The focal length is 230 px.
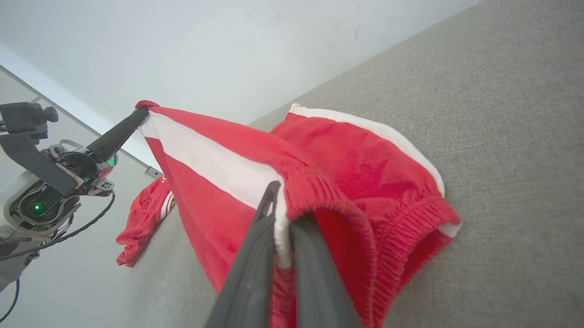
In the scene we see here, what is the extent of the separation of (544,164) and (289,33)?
1.824 feet

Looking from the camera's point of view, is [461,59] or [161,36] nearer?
[461,59]

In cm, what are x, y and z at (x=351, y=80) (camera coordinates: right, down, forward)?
(9.1, -15.9, 34.9)

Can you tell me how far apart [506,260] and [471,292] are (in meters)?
0.025

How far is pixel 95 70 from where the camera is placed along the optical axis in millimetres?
820

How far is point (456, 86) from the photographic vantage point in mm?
200

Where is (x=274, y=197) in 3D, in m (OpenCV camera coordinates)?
(-0.007, 0.007, 0.092)

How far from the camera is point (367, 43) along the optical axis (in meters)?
0.496

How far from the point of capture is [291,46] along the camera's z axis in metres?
0.553

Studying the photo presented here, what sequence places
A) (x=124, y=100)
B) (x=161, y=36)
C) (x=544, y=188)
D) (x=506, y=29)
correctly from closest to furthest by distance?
(x=544, y=188) → (x=506, y=29) → (x=161, y=36) → (x=124, y=100)

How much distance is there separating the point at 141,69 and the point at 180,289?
80.6 cm

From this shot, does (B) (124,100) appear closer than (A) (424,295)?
No

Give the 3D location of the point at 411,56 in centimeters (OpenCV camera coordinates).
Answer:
(15.1, -15.9, 28.0)

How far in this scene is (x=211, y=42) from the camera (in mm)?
611

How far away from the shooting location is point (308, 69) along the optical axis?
585 mm

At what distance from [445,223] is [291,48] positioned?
0.563 metres

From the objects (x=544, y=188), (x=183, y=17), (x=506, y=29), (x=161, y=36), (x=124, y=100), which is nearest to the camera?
(x=544, y=188)

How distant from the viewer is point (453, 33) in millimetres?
257

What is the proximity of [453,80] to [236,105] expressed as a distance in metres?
0.670

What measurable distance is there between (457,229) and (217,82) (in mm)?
751

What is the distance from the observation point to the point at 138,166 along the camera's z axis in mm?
1175

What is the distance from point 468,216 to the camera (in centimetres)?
13.6

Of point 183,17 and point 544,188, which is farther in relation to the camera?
point 183,17
